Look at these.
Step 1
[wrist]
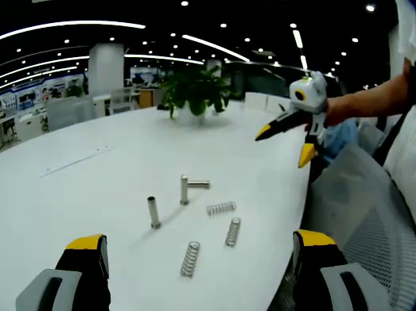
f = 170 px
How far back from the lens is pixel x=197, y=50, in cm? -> 548.8 centimetres
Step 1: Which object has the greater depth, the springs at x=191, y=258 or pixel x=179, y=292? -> the springs at x=191, y=258
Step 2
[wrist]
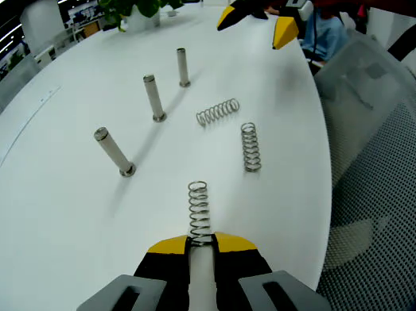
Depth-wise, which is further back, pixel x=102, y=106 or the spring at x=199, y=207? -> pixel x=102, y=106
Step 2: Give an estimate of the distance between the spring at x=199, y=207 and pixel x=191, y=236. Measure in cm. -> 2.6 centimetres
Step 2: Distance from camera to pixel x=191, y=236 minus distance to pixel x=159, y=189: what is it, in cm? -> -2.2 centimetres
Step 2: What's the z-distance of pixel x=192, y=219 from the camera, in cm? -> 13.1 centimetres
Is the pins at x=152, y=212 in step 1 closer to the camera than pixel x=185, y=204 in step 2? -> nope
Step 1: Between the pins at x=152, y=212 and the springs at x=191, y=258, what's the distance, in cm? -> 8.8 centimetres
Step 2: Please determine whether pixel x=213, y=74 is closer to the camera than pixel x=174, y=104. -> nope
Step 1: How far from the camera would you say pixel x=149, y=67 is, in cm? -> 544.3 centimetres
